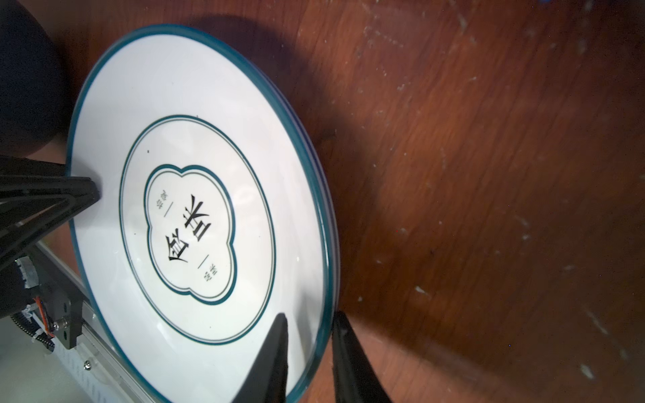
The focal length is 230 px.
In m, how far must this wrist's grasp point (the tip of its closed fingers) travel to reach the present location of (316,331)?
0.007

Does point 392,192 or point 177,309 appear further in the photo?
point 177,309

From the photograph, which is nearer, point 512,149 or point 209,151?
point 512,149

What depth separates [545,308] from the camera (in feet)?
0.269

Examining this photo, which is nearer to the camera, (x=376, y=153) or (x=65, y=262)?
(x=376, y=153)

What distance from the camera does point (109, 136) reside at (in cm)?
14.6

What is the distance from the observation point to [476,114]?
0.083 m

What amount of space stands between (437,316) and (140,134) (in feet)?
0.603

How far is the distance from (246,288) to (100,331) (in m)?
0.227

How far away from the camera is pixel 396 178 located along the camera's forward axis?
97 millimetres

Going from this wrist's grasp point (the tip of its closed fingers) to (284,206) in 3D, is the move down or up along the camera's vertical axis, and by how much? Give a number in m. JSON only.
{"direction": "up", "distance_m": 0.046}

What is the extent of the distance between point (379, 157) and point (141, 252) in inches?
6.79

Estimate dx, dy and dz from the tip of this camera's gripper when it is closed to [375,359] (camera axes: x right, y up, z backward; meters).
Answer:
(0.034, -0.025, -0.018)

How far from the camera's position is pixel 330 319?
3.56 inches

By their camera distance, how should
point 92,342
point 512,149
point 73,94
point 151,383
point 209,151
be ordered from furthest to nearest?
point 92,342
point 73,94
point 151,383
point 209,151
point 512,149

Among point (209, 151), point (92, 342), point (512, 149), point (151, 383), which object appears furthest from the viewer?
point (92, 342)

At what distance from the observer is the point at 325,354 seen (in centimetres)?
12.4

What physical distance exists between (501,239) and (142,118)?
0.611ft

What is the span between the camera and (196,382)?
0.144 meters

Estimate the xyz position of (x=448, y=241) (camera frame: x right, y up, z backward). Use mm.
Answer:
(57, -17, -92)

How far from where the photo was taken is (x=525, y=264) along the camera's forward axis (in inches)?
3.26

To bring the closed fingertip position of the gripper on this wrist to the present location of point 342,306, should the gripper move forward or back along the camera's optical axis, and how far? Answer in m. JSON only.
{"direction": "forward", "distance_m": 0.022}

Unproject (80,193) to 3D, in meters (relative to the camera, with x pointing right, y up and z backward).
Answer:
(-0.157, 0.002, -0.154)

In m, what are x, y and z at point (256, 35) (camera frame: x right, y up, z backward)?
(-0.027, 0.077, -0.116)

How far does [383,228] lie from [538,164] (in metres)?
0.057

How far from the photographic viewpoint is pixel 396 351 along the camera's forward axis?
10.7cm
